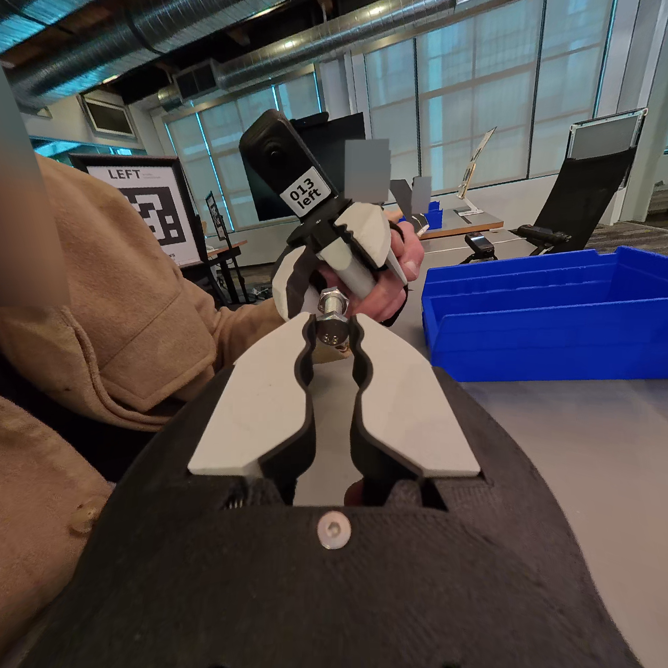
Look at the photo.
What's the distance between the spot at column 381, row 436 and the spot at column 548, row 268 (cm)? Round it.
52 cm
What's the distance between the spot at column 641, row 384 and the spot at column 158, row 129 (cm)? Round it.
691 cm
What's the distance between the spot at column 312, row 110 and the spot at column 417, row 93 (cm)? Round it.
157 cm
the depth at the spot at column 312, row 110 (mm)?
4354 mm
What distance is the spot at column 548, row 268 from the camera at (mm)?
452 mm
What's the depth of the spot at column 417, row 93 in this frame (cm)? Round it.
403 cm
